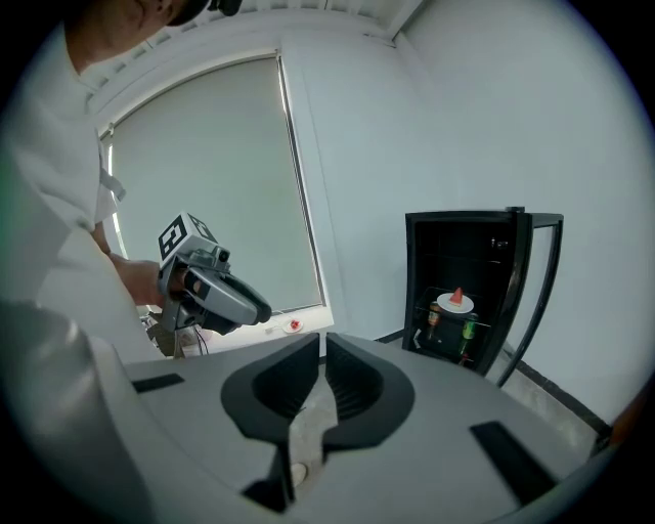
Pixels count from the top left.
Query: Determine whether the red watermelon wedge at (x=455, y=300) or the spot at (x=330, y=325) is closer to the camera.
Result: red watermelon wedge at (x=455, y=300)
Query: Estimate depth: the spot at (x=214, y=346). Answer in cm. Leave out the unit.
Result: 88.3
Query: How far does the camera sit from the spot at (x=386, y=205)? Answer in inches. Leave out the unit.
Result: 35.6
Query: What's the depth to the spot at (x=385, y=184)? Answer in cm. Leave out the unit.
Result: 87.4
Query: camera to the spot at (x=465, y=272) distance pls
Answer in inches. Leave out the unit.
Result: 22.4
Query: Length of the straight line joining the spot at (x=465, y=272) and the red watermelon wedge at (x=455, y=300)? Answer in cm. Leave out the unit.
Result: 14.9
